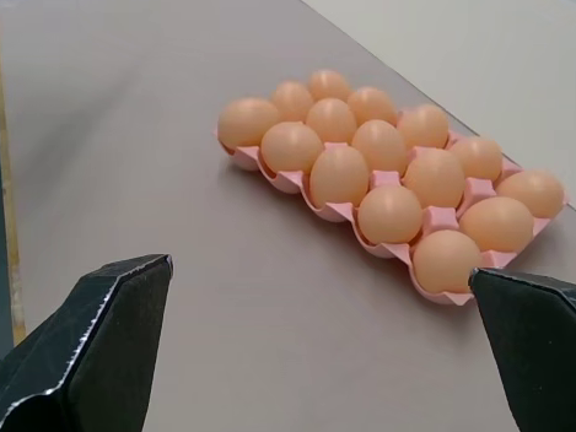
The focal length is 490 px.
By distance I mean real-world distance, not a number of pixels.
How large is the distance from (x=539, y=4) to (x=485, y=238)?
23.56 inches

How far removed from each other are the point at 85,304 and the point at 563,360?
70 mm

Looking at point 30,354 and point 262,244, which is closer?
point 30,354

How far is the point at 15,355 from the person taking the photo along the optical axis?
0.06 meters

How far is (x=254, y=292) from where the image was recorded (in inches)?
11.52

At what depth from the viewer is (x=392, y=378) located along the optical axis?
24.8cm

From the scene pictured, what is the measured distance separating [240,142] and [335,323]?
15.9 centimetres

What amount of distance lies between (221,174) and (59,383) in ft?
1.10

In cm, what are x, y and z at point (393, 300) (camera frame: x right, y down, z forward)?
(6.4, 5.1, 29.1)

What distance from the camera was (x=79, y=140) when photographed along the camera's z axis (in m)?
0.42

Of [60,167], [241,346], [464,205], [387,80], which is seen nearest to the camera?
[241,346]

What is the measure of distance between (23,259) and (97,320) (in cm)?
28.9

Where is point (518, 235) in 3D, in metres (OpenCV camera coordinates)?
(0.137, 0.011, 0.285)

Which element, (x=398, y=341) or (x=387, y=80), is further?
(x=387, y=80)

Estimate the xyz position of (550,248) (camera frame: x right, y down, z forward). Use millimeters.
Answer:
(179, 22, 326)

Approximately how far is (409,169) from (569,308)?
260mm

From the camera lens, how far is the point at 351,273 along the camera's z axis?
12.15 inches

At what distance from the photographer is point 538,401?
7.6 cm

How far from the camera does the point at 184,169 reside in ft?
1.28

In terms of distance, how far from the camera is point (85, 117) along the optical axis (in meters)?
0.45

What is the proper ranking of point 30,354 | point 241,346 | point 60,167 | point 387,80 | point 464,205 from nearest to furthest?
point 30,354
point 241,346
point 464,205
point 60,167
point 387,80

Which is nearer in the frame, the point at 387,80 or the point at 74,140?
the point at 74,140

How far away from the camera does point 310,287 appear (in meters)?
0.30
